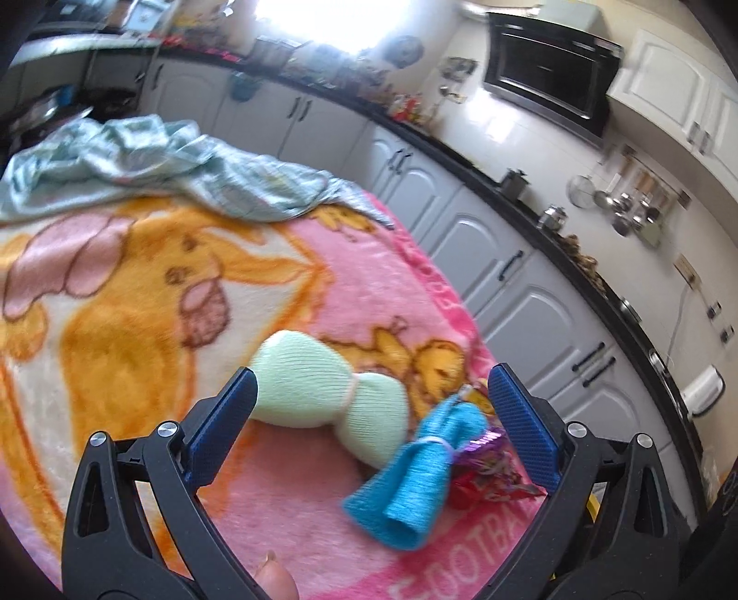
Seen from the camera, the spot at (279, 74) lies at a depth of 1095 mm.
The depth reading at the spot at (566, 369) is 687 mm.
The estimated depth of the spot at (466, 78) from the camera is 1540 mm.
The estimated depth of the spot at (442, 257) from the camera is 1088 mm.
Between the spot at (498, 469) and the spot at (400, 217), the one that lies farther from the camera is the spot at (400, 217).
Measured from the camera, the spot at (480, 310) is 948 mm away.
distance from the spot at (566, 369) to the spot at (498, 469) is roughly 703 mm
